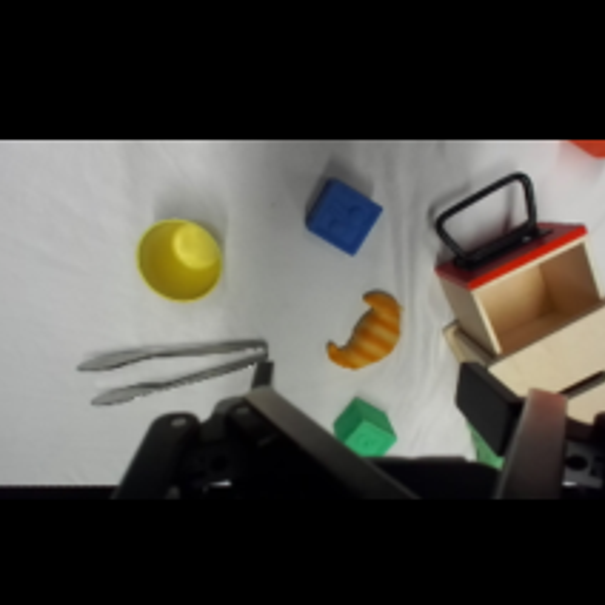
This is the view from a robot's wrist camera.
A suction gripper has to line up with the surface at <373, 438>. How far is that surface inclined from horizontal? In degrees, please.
2
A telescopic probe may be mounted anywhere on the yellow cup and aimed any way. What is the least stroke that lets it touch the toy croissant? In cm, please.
16.4
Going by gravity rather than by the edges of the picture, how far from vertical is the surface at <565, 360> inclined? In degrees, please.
87
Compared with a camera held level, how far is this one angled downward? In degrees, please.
71
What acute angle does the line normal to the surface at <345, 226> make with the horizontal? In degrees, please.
89
